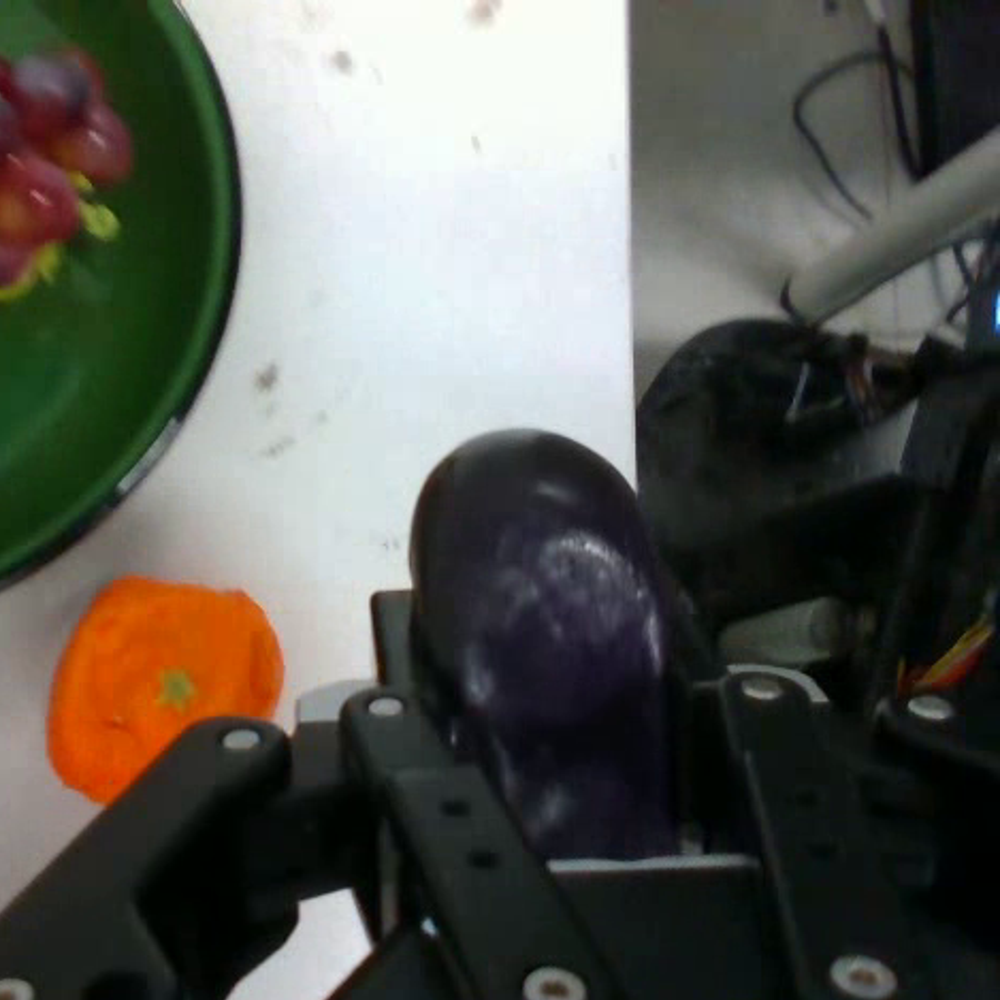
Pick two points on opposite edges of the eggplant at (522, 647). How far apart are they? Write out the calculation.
Actual span: about 2.9 cm
Endpoints: (428, 652), (664, 640)
Apparent span = sqrt((664 - 428)^2 + (652 - 640)^2) = 236 px
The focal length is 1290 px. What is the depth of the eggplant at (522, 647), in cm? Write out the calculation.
Distance = focal length * actual span / apparent span = 1290 * 2.9 / 236 = 15.9 cm
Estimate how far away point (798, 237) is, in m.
1.00
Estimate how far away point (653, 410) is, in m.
0.77
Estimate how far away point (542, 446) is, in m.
0.17
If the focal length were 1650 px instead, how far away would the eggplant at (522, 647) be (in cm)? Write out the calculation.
Distance = focal length * actual span / apparent span = 1650 * 2.9 / 236 = 20.3 cm
